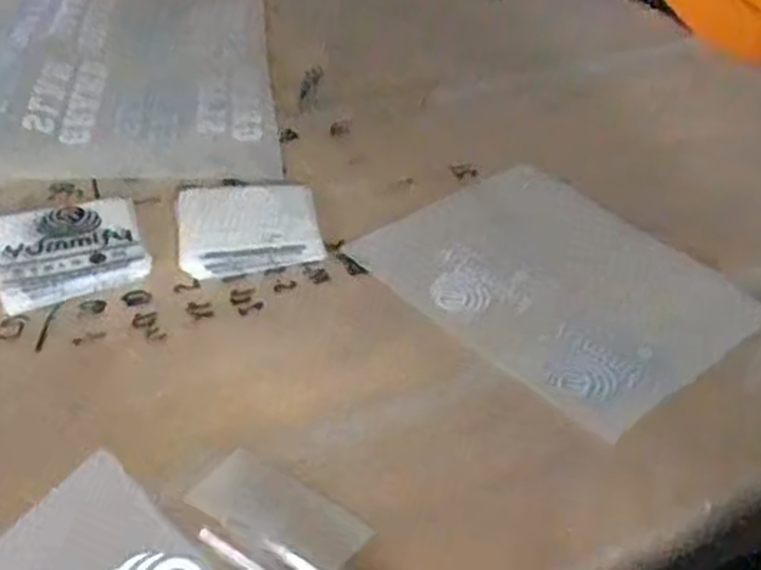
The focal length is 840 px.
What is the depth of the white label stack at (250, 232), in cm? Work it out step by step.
Edges: (178, 237), (319, 229)
Physical size: about 6.1 cm
Apparent size = sqrt((319 - 178)^2 + (237 - 229)^2) = 141 px
Distance = focal length * physical size / apparent size = 840 * 6.1 / 141 = 36.3 cm
